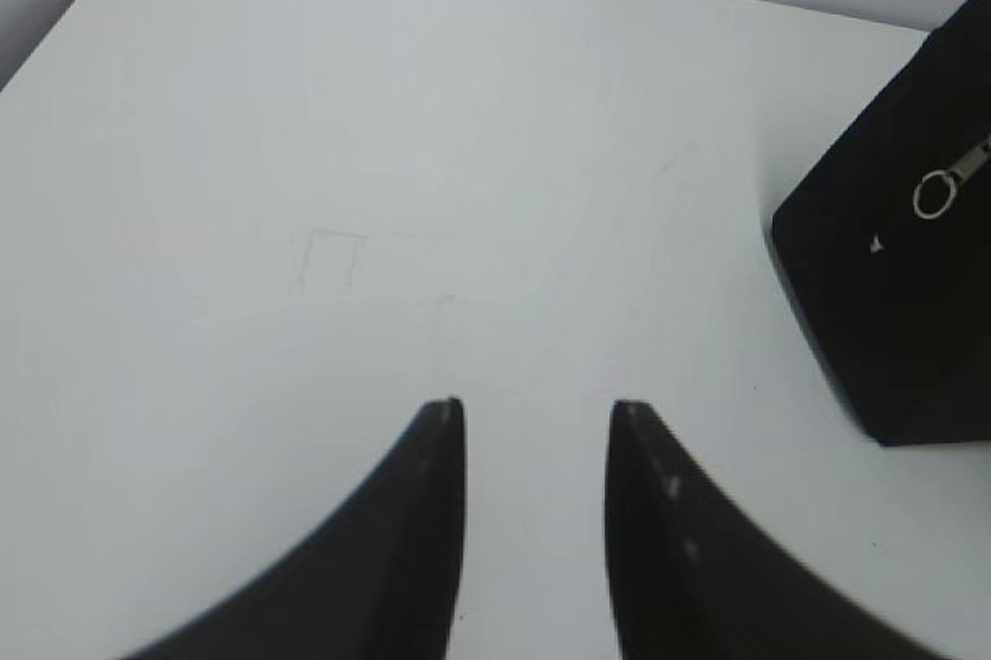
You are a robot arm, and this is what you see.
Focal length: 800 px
- gripper has to go right for the black bag at column 913, row 287? (Y/N)
- Y.
- Along the gripper's forward direction, how far do the fingertips have left to the black bag at column 913, row 287, in metres?
- Roughly 0.221 m.
